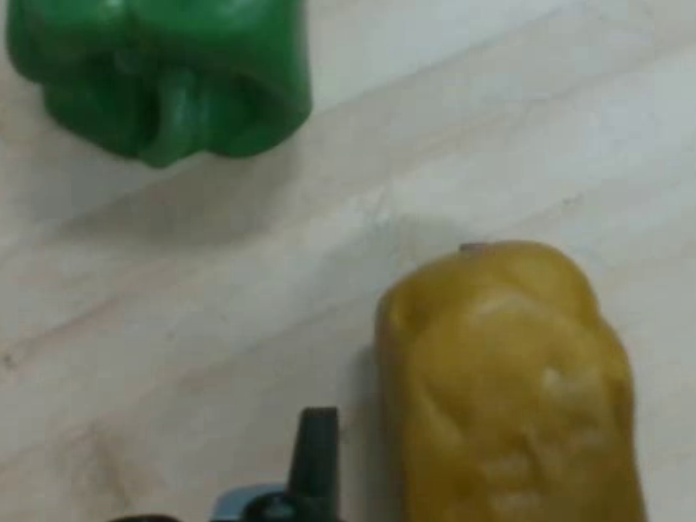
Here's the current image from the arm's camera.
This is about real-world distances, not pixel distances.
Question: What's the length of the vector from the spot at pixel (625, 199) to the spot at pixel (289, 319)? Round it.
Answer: Around 10 cm

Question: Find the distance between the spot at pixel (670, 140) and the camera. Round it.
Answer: Around 27 cm

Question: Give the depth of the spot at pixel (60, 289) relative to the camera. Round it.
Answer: Around 26 cm

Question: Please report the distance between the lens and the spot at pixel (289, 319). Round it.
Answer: Around 26 cm

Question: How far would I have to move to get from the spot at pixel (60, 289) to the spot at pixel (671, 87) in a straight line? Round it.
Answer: Around 17 cm

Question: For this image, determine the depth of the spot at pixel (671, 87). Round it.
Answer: Around 28 cm

